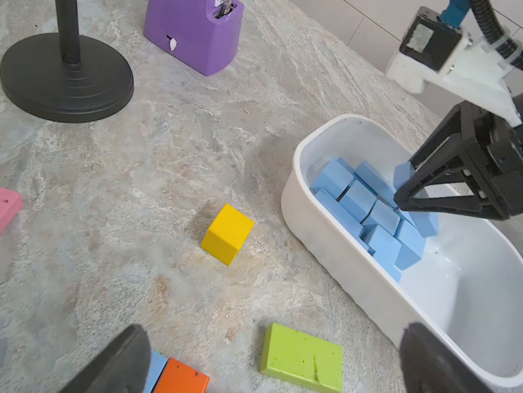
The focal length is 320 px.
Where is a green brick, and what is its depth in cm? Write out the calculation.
Position in the image: (301, 358)
Edge pixels: (264, 347), (342, 372)
Size in pixels = sqrt((342 - 264)^2 + (372 - 347)^2) = 82 px
Physical size ≈ 6.1 cm
Distance = focal length * physical size / size in pixels = 320 * 6.1 / 82 = 23.8 cm
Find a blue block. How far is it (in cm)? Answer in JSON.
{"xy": [359, 200], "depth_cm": 32.2}
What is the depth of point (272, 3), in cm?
60.2
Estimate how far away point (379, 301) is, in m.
0.261
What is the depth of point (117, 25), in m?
0.400
